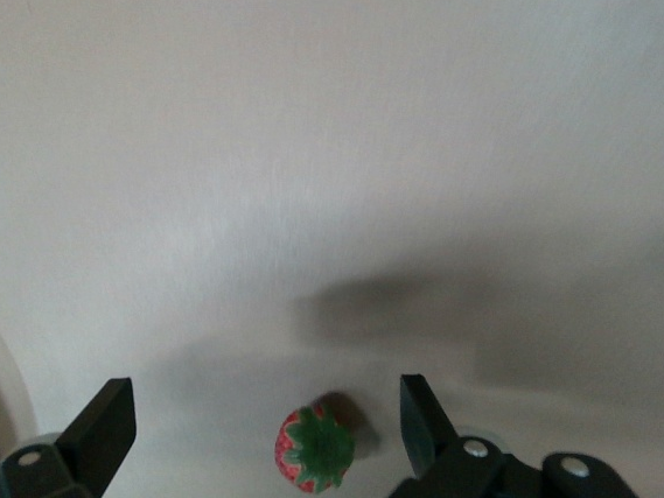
> how far forward along the approach axis is the strawberry relative to the finger tips
[millimetres] A rough figure will do.
12 mm.
> In the gripper's own coordinates, how far up or down is the strawberry from its approach axis? [millimetres] A rough figure will do.
33 mm down.
> Is the strawberry right of the gripper or left of it?
Right.
